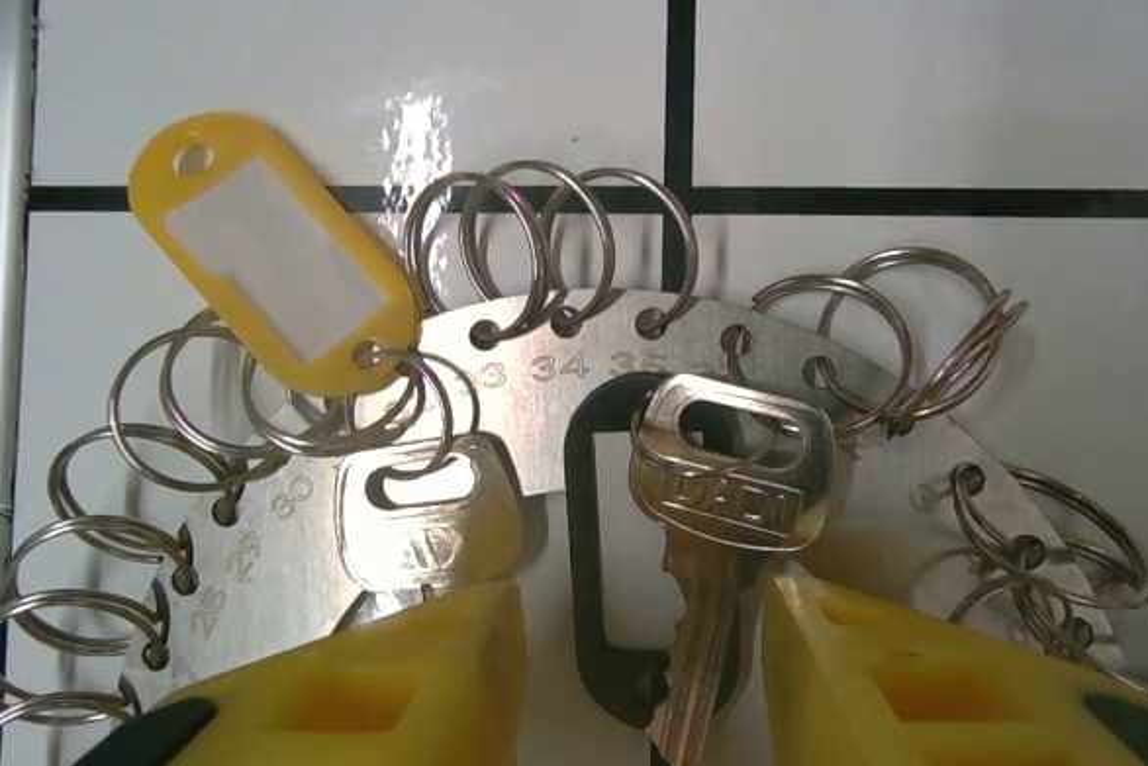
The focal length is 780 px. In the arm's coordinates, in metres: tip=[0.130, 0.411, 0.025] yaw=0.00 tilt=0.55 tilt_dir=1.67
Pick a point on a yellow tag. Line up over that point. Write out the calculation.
Yellow tag: pixel (265, 249)
Going straight down, the gripper lands at: (647, 598)
Offset right in the image ~ -0.053 m
Offset up in the image ~ 0.049 m
Image right, in the arm's axes = (cos(yaw), sin(yaw)) = (cos(0.00), sin(0.00)) = (1.000, 0.000)
Image up, in the arm's axes = (-sin(yaw), cos(yaw)) = (0.000, 1.000)
Move = offset right * image right + offset up * image up = -0.053 * (1.000, 0.000) + 0.049 * (0.000, 1.000) = (-0.053, 0.049) m
Target = tip + move = (0.130, 0.411) + (-0.053, 0.049) = (0.077, 0.460) m
Distance to move = sqrt((-0.053)**2 + 0.049**2) = 0.072 m
Already lined up (within 0.02 m)? 0.072 >= 0.02, so no
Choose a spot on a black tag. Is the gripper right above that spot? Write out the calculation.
Black tag: pixel (588, 641)
Going straight down, the gripper lands at: (647, 598)
Offset right in the image ~ -0.008 m
Offset up in the image ~ -0.005 m
Image right, in the arm's axes = (cos(yaw), sin(yaw)) = (cos(0.00), sin(0.00)) = (1.000, 0.000)
Image up, in the arm's axes = (-sin(yaw), cos(yaw)) = (0.000, 1.000)
Move = offset right * image right + offset up * image up = -0.008 * (1.000, 0.000) + (-0.005) * (0.000, 1.000) = (-0.008, -0.005) m
Target = tip + move = (0.130, 0.411) + (-0.008, -0.005) = (0.122, 0.406) m
Distance to move = sqrt((-0.008)**2 + (-0.005)**2) = 0.009 m
Lined up (within 0.02 m)? 0.009 < 0.02, so yes
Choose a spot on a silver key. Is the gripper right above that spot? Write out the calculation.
Silver key: pixel (729, 494)
Going straight down, the gripper lands at: (647, 598)
Offset right in the image ~ 0.011 m
Offset up in the image ~ 0.014 m
Image right, in the arm's axes = (cos(yaw), sin(yaw)) = (cos(0.00), sin(0.00)) = (1.000, 0.000)
Image up, in the arm's axes = (-sin(yaw), cos(yaw)) = (0.000, 1.000)
Move = offset right * image right + offset up * image up = 0.011 * (1.000, 0.000) + 0.014 * (0.000, 1.000) = (0.011, 0.014) m
Target = tip + move = (0.130, 0.411) + (0.011, 0.014) = (0.141, 0.425) m
Distance to move = sqrt(0.011**2 + 0.014**2) = 0.018 m
Lined up (within 0.02 m)? 0.018 < 0.02, so yes
